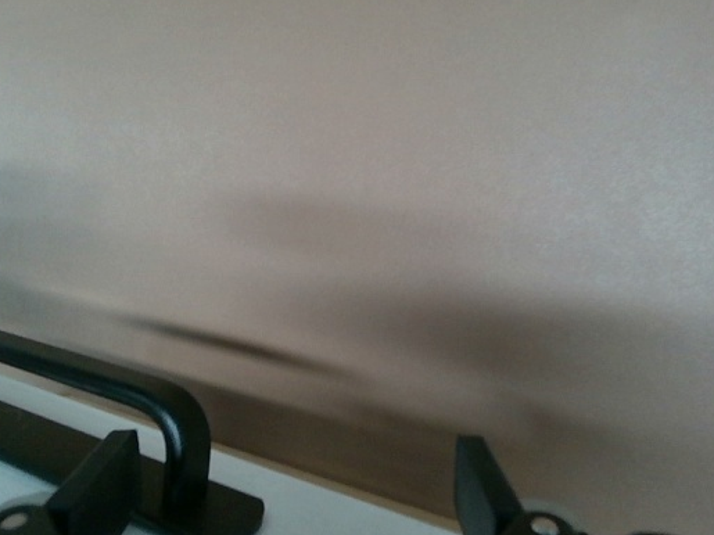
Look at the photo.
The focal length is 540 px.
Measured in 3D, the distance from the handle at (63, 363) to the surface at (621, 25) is 0.274 metres.
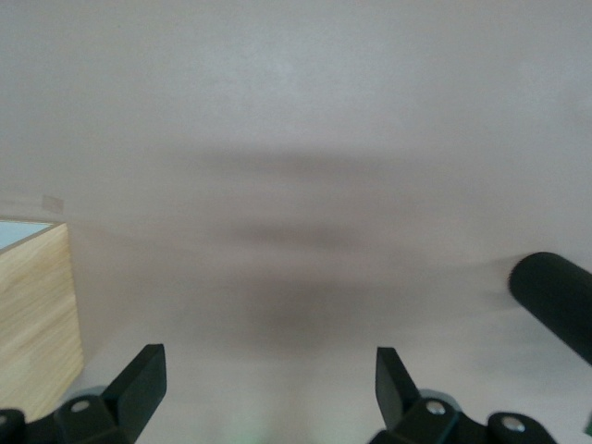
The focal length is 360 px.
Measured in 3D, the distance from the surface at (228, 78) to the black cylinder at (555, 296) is 0.512 metres.
